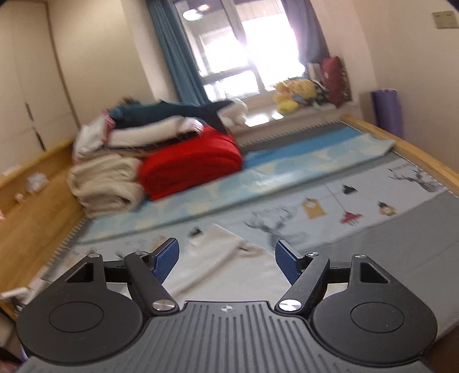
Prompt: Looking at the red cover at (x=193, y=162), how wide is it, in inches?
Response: roughly 10.2 in

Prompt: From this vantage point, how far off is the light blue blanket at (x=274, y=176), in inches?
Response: roughly 40.1 in

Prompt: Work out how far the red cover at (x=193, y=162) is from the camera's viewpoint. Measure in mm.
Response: roughly 1122 mm

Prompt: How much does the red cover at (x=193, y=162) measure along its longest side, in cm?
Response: roughly 59.4 cm

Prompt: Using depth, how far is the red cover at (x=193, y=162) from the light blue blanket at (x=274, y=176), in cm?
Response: roughly 42.6 cm

